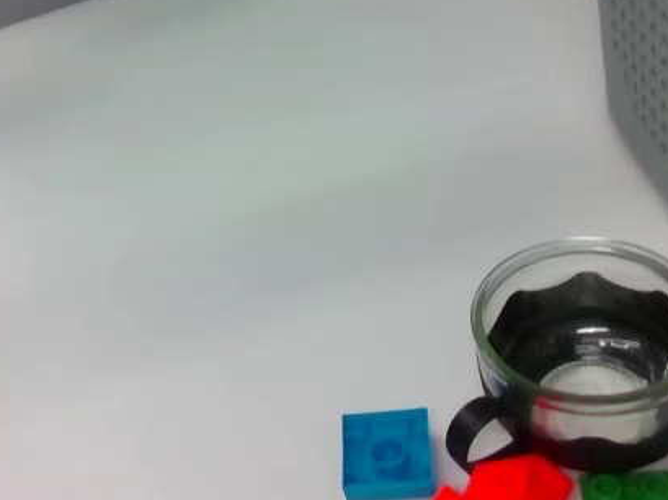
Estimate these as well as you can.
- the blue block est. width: 32 millimeters.
